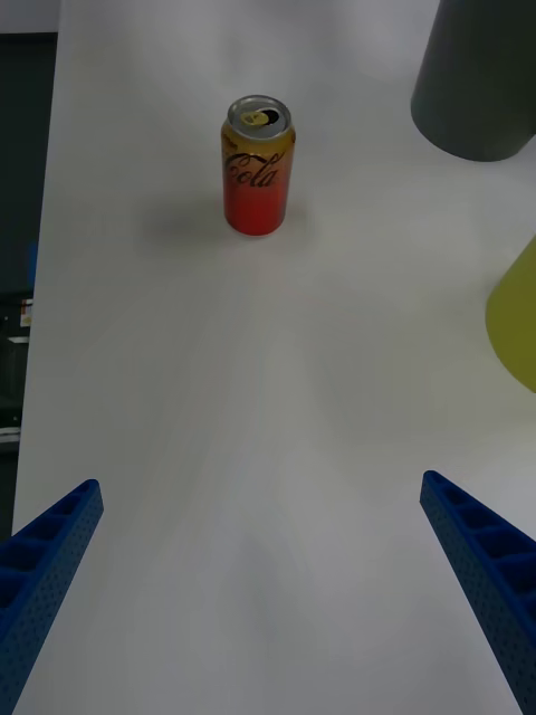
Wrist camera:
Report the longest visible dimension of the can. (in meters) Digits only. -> 0.127
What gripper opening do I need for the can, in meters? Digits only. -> 0.062
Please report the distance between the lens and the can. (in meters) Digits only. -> 0.373
